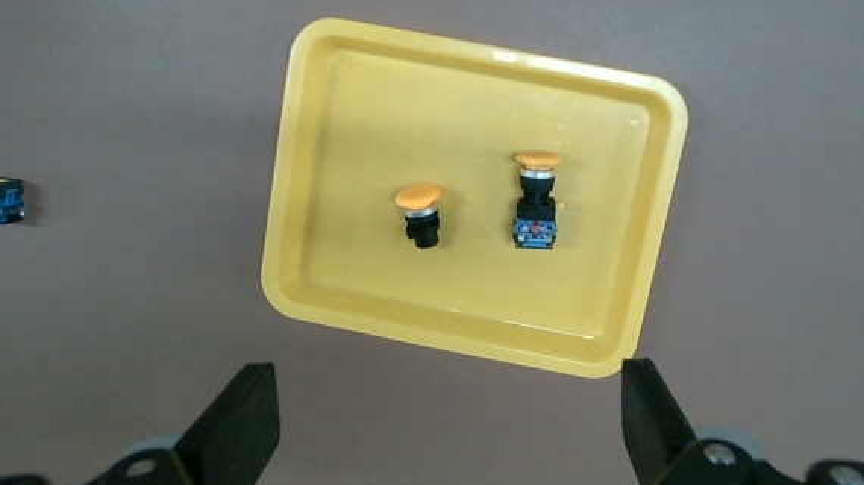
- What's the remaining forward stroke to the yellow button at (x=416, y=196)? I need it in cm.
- 33.3 centimeters
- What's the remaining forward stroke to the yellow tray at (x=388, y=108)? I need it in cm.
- 36.2 centimeters
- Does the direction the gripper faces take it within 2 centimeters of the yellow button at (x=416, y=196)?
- No
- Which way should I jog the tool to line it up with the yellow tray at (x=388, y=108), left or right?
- Left
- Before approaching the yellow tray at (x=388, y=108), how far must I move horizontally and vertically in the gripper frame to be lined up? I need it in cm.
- 7.3 centimeters left / 6.1 centimeters up
